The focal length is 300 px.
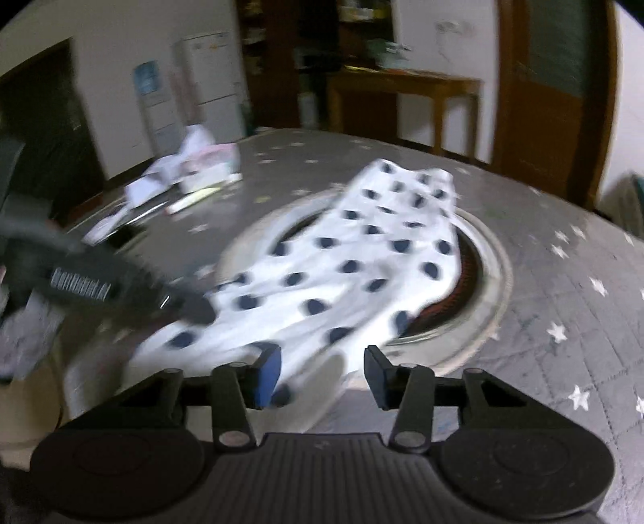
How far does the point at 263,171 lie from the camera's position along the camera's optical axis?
538 mm

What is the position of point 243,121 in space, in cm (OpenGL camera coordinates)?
(-91.2, 184.8, -307.7)

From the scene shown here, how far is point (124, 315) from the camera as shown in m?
0.286

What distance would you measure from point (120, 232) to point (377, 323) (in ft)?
1.436

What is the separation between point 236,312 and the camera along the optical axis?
0.807ft

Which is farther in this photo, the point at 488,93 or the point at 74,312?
the point at 488,93

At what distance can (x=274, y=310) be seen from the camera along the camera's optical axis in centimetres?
25.2

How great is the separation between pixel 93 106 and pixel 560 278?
3.878 m

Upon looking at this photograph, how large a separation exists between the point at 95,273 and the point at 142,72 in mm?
3696

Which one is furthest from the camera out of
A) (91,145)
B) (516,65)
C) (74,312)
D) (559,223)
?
(91,145)

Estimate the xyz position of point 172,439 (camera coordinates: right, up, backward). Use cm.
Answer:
(-3.1, -3.3, -5.0)

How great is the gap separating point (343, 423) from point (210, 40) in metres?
3.570

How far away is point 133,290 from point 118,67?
375.9 centimetres

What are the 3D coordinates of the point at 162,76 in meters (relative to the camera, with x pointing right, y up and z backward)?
(-1.828, 2.335, -2.485)

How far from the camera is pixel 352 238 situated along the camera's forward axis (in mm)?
337

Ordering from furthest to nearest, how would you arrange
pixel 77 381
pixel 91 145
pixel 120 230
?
pixel 91 145, pixel 120 230, pixel 77 381

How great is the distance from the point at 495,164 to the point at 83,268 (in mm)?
2329

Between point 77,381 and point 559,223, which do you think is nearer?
point 77,381

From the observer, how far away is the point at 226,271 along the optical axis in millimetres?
323

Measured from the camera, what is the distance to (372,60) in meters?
1.974

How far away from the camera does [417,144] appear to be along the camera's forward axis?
2.169 meters

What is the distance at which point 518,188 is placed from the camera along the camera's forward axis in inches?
16.87
